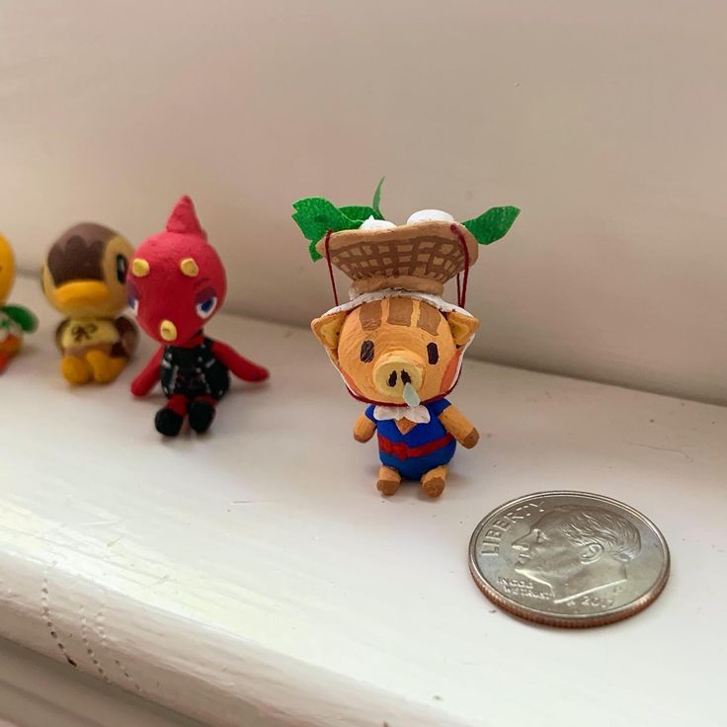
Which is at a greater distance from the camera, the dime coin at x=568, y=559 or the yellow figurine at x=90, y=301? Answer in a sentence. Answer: Given the dime coin at x=568, y=559 and the yellow figurine at x=90, y=301, the farther one from the lens is the yellow figurine.
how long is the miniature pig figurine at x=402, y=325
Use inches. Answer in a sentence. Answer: Physically, the miniature pig figurine at x=402, y=325 is about 1.3 inches in length.
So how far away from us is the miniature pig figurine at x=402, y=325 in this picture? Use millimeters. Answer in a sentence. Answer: In camera coordinates, the miniature pig figurine at x=402, y=325 has a depth of 132 millimeters.
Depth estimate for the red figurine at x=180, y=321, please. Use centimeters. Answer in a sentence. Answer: The camera is separated from the red figurine at x=180, y=321 by 15.1 centimeters.
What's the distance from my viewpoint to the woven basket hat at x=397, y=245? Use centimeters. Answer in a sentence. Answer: Relative to the camera, the woven basket hat at x=397, y=245 sits at a depth of 13.1 centimeters.
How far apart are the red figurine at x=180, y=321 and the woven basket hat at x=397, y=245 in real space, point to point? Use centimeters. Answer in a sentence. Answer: Taking depth into account, the red figurine at x=180, y=321 and the woven basket hat at x=397, y=245 are 3.3 centimeters apart.
